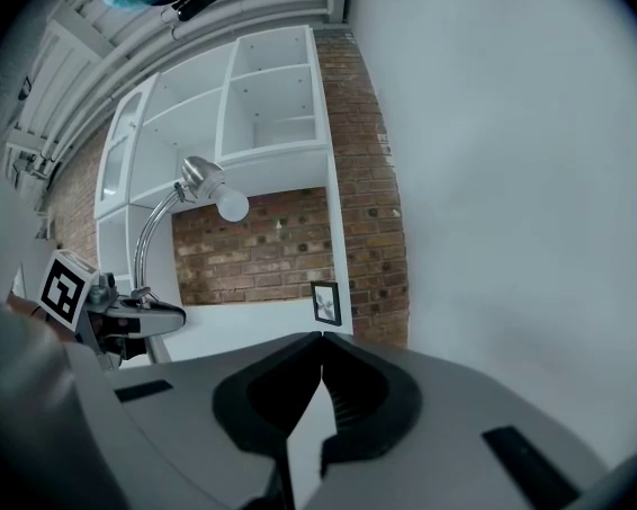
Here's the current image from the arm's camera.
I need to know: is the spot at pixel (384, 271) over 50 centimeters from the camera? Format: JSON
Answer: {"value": true}
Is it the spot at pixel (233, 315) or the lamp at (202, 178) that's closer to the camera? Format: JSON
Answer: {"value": "lamp at (202, 178)"}
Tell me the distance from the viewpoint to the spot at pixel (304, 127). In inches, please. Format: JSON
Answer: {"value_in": 23.8}
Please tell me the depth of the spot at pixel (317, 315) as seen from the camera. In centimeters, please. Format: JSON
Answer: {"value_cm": 61.4}
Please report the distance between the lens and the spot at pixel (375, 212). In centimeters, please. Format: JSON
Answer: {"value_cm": 68.8}
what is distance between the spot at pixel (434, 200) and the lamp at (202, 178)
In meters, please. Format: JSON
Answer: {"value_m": 0.591}
